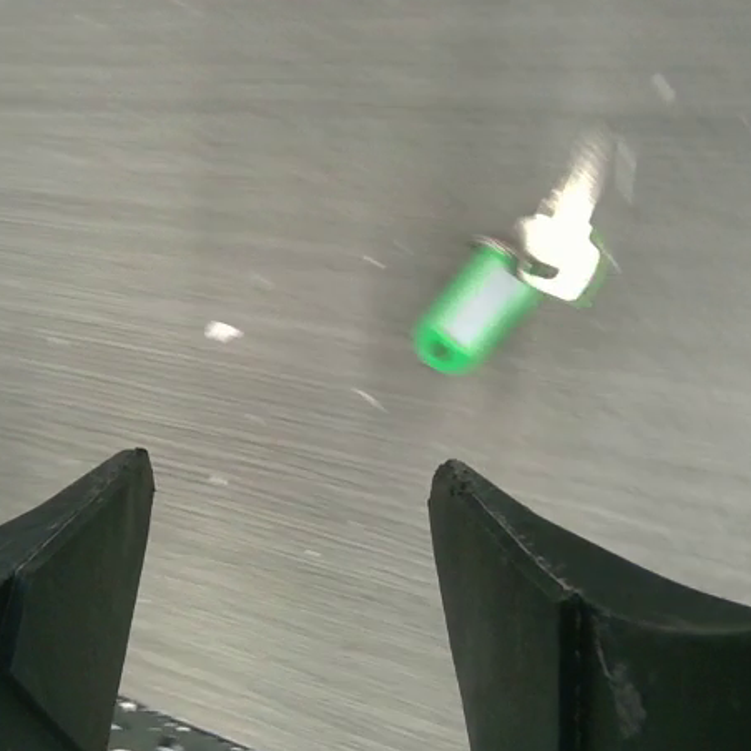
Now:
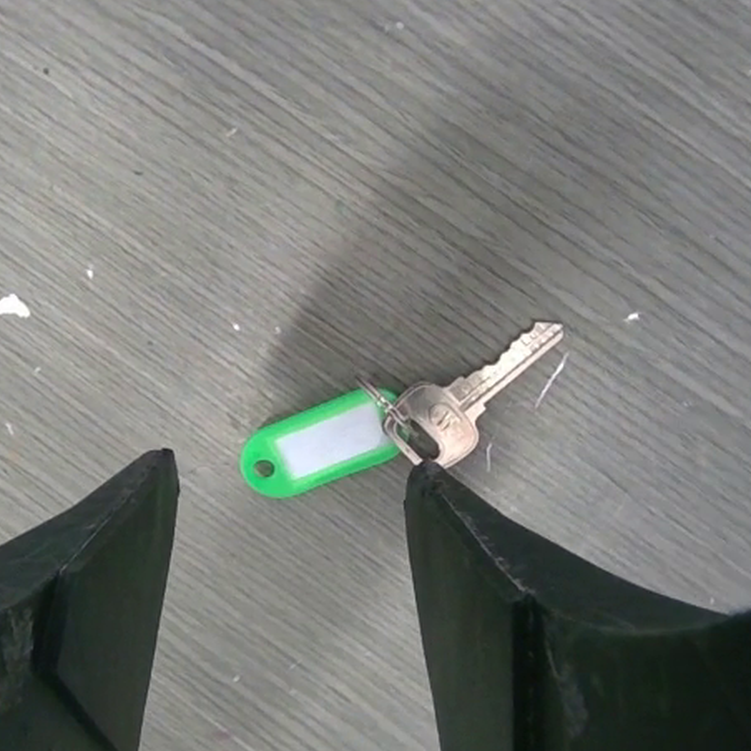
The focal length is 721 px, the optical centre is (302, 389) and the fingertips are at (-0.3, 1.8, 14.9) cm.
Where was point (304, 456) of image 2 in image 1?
[467, 326]
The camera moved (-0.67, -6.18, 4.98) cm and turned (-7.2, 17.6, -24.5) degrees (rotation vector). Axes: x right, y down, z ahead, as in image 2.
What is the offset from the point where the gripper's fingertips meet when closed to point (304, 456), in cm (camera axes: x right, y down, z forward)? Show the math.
In image 1: (467, 326)
Lens distortion: small
Corrected for the turn = (467, 326) rotated by (7.2, -17.6, 24.5) degrees = (280, 265)
Disparity in y = 265 - 456 = -191 px
Pixels from centre = 265 - 389 = -124 px
Depth = (focal length * move down - pixels from centre * move ahead) / disparity = (721 * (-6.18) - (-124) * 4.98) / (-191) = (-4455.78 - (-617.52)) / (-191) = -3838.26 / (-191) = 20.1 cm
Right of the camera = (x - centre x) * depth / focal length = (304 - 302) * 20.1 / 721 = 0.1 cm
Down from the camera = (y - centre y) * depth / focal length = (456 - 389) * 20.1 / 721 = 1.9 cm
From the fingertips = (right, down, depth) - fingertips = (0.1, 1.9, 20.1) - (-0.3, 1.8, 14.9) = (0.4, 0.1, 5.2) cm
Is that point where the fingertips would close? no
